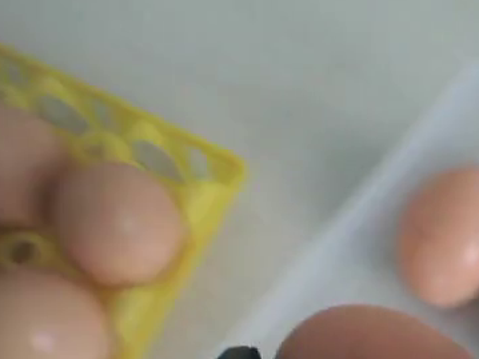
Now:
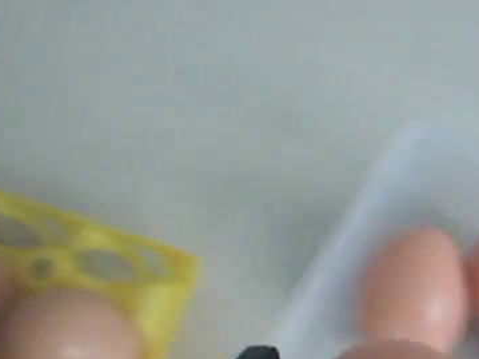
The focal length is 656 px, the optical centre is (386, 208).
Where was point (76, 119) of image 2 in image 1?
[137, 27]
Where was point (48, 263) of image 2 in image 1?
[102, 148]
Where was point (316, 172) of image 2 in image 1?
[367, 109]
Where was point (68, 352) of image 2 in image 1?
[117, 222]
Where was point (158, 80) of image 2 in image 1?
[222, 1]
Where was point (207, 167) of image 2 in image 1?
[260, 89]
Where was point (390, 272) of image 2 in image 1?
[438, 197]
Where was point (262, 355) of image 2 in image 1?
on the gripper
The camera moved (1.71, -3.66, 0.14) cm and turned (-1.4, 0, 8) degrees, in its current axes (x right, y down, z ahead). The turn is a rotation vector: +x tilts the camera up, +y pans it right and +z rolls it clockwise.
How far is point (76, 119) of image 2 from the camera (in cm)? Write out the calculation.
Match in image 1: (137, 27)
Lens distortion: small
Corrected for the turn = (137, 27) rotated by (1.4, 0, -8) degrees = (111, 46)
Disparity in y = 46 - 119 = -73 px
Pixels from centre = 46 - 208 = -162 px
Depth = (focal length * move down - pixels from centre * move ahead) / disparity = (656 * (-3.66) - (-162) * 0.14) / (-73) = (-2400.96 - (-22.68)) / (-73) = -2378.28 / (-73) = 32.6 cm
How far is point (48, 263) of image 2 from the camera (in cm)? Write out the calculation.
Match in image 1: (102, 148)
Lens distortion: small
Corrected for the turn = (102, 148) rotated by (1.4, 0, -8) degrees = (95, 172)
Disparity in y = 172 - 263 = -91 px
Pixels from centre = 172 - 208 = -36 px
Depth = (focal length * move down - pixels from centre * move ahead) / disparity = (656 * (-3.66) - (-36) * 0.14) / (-91) = (-2400.96 - (-5.04)) / (-91) = -2395.92 / (-91) = 26.3 cm
